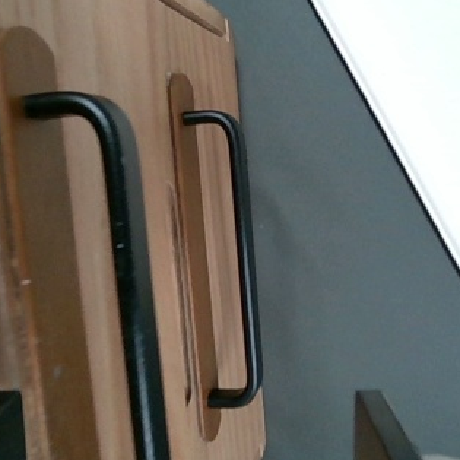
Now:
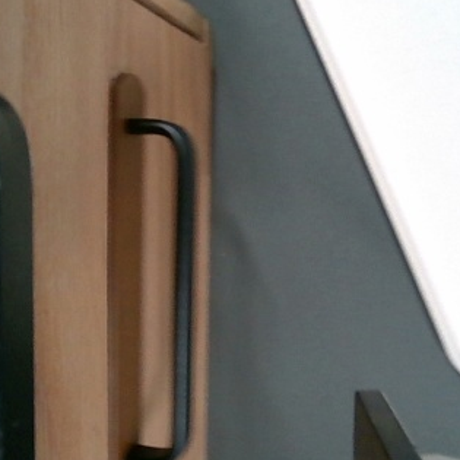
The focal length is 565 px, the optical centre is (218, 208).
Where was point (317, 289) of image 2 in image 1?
[349, 248]
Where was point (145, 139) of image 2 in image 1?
[196, 129]
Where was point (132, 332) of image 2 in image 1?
[204, 292]
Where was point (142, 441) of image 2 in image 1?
[218, 385]
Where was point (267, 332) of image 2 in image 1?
[309, 290]
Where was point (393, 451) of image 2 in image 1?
on the gripper
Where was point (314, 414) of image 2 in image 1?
[358, 358]
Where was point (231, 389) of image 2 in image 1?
[281, 345]
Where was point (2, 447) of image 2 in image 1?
on the gripper
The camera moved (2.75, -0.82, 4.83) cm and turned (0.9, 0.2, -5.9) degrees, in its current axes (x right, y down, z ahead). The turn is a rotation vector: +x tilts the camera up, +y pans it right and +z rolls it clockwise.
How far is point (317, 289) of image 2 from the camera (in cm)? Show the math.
Same point in image 1: (349, 248)
Lens distortion: small
With the camera's turn undone = (349, 248) rotated by (-0.9, -0.2, 5.9) degrees = (342, 270)
Shift in x = 342 − 317 = 25 px
Pixels from centre = 342 − 218 = 124 px
Depth = (focal length × move right − pixels from centre × move ahead) ÷ shift = (565 × 2.75 − 124 × 4.83) ÷ 25 = (1553.75 − 598.92) ÷ 25 = 954.83 ÷ 25 = 38.2 cm
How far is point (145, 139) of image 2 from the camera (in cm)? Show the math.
Same point in image 1: (196, 129)
Lens distortion: small
With the camera's turn undone = (196, 129) rotated by (-0.9, -0.2, 5.9) degrees = (202, 136)
Shift in x = 202 − 145 = 57 px
Pixels from centre = 202 − 218 = -16 px
Depth = (focal length × move right − pixels from centre × move ahead) ÷ shift = (565 × 2.75 − (-16) × 4.83) ÷ 57 = (1553.75 − (-77.28)) ÷ 57 = 1631.03 ÷ 57 = 28.6 cm
